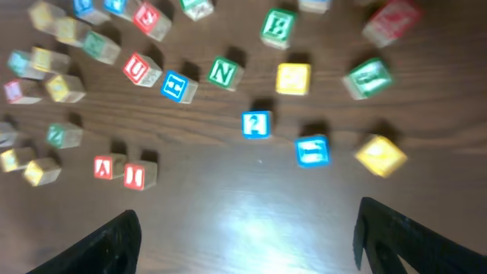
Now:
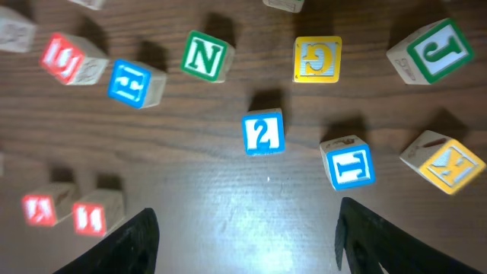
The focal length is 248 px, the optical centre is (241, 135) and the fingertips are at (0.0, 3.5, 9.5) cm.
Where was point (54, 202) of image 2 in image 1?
[112, 163]
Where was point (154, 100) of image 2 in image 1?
[188, 99]
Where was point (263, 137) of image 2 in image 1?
[255, 127]
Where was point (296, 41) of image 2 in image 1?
[279, 65]
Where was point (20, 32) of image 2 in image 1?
[112, 52]
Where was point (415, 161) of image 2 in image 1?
[358, 152]
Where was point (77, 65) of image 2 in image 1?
[144, 73]
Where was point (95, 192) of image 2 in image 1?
[139, 161]
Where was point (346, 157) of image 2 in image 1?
[309, 144]
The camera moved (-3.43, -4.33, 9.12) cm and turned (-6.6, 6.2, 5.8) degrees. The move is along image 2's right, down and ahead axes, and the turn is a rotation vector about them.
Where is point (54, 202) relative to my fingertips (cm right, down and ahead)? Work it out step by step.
In image 1: (112, 163)
Lens distortion: small
With the camera's turn undone = (112, 163) rotated by (6.6, -6.2, -5.8) degrees = (80, 150)
Disparity in y = 150 − 202 = -52 px
Pixels from centre = 150 − 135 = 15 px
Depth = (focal length × move down − pixels from centre × move ahead) ÷ disparity = (248 × (-4.33) − 15 × 9.12) ÷ (-52) = (-1073.84 − 136.8) ÷ (-52) = -1210.64 ÷ (-52) = 23.3 cm
Right of the camera ≈ -17.8 cm
Down from the camera ≈ 6.3 cm
Offset = (right, down, depth) − fingertips = (-17.8, 6.3, 23.3) − (0.0, 3.5, 9.5) = (-17.8, 2.8, 13.8) cm
If I closed now, would that point be between the fingertips? no
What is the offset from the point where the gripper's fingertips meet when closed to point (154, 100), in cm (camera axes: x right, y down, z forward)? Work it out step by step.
In image 1: (188, 99)
Lens distortion: small
With the camera's turn undone = (188, 99) rotated by (6.6, -6.2, -5.8) degrees = (152, 75)
Disparity in y = 75 − 100 = -25 px
Pixels from centre = 75 − 135 = -60 px
Depth = (focal length × move down − pixels from centre × move ahead) ÷ disparity = (248 × (-4.33) − (-60) × 9.12) ÷ (-25) = (-1073.84 − (-547.2)) ÷ (-25) = -526.64 ÷ (-25) = 21.1 cm
Right of the camera = (x − centre x) × depth ÷ focal length = (154 − 241) × 21.1 ÷ 248 = -7.4 cm
Down from the camera = (y − centre y) × depth ÷ focal length = (100 − 135) × 21.1 ÷ 248 = -3.0 cm
Offset = (right, down, depth) − fingertips = (-7.4, -3.0, 21.1) − (0.0, 3.5, 9.5) = (-7.4, -6.5, 11.6) cm
If I closed now, would that point be between the fingertips? no
